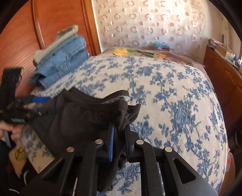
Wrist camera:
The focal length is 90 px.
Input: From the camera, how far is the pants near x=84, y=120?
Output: 14.3 centimetres, roughly.
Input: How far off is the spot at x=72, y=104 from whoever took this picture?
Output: 17.1 centimetres from the camera.
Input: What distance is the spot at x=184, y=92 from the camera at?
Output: Somewhere near 18.6 centimetres.
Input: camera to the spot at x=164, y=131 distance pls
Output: About 13.4 centimetres.
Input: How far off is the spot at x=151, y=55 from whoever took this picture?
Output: Depth: 102.7 centimetres.
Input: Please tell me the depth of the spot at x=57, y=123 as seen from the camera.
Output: Roughly 14.2 centimetres.
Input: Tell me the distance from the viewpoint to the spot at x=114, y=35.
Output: The depth is 174.1 centimetres.
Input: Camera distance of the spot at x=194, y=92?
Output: 18.2 centimetres or so.
